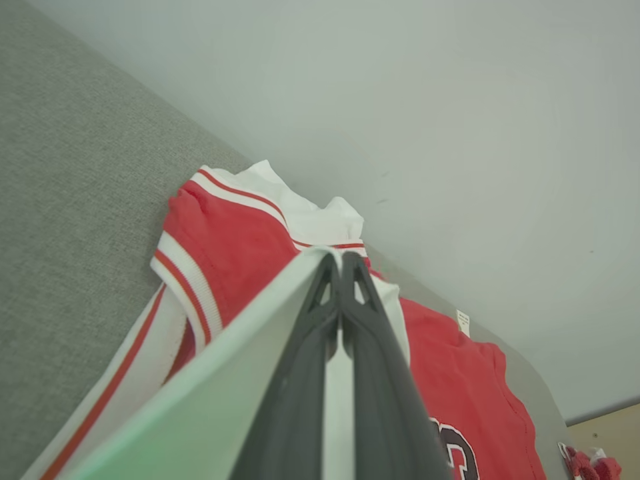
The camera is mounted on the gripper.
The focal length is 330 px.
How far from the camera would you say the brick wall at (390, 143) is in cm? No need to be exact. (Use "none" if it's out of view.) none
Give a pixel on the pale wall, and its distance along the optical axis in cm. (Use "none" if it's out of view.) (509, 134), 42 cm
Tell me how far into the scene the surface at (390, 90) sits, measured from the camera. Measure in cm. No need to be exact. ~39 cm
